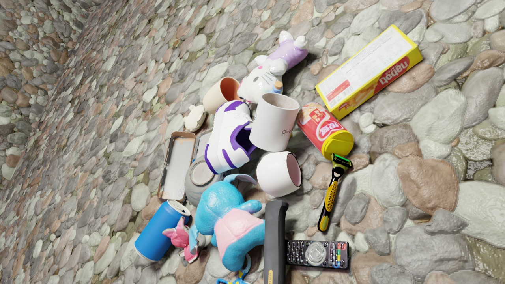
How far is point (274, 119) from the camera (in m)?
0.730
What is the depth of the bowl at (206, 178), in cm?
87.5
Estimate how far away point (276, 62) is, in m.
0.870
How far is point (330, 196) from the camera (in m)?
0.657
